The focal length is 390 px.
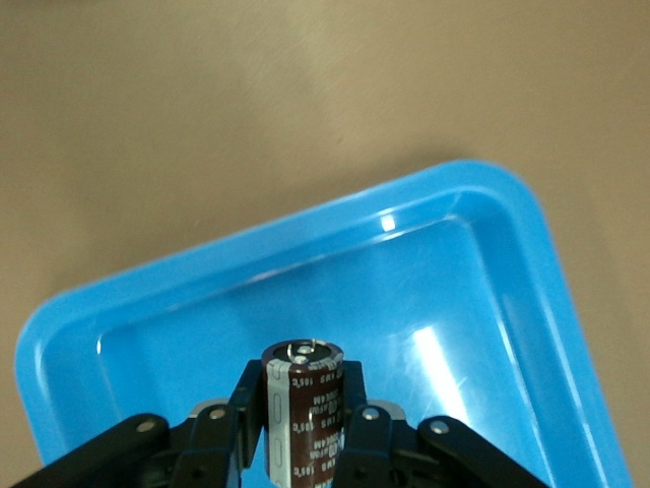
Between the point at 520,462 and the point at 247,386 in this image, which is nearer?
the point at 247,386

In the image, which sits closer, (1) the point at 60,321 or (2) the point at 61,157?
(1) the point at 60,321

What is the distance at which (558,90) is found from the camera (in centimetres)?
20.9

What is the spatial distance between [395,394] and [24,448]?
0.699 ft

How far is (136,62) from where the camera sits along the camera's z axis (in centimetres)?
21.8

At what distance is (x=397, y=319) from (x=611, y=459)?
11.4cm

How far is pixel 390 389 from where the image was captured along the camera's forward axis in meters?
0.212

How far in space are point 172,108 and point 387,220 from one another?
0.441ft

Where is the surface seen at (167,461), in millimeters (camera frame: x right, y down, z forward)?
(-44, 58, 106)

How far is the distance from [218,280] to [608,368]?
0.211 metres

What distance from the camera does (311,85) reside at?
214mm

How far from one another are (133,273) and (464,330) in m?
0.171

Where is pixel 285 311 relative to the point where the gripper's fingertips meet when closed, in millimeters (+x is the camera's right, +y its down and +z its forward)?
(-13, -28, 49)

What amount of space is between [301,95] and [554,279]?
0.516ft

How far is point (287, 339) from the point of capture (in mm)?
214

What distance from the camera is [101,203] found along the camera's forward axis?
0.720 ft

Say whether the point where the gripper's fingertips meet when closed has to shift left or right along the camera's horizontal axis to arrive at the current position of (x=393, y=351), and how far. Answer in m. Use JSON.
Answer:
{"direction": "right", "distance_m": 0.045}

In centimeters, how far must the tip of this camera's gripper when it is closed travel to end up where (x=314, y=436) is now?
3.3

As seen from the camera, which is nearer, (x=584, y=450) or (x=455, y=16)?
(x=584, y=450)

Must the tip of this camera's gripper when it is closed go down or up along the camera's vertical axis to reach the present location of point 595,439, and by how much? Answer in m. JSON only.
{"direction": "down", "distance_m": 0.026}

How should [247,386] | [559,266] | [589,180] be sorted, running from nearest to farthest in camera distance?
[247,386]
[559,266]
[589,180]

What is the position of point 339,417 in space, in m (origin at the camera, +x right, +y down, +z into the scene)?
(0.004, 0.059, 0.137)

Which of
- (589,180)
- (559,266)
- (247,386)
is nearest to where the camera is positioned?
(247,386)

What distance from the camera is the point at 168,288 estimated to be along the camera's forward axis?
18.6 cm

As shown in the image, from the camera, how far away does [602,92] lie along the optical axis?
0.683ft

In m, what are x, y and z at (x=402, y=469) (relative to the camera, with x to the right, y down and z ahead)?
(0.020, 0.060, 0.106)

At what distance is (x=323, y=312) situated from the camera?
213mm
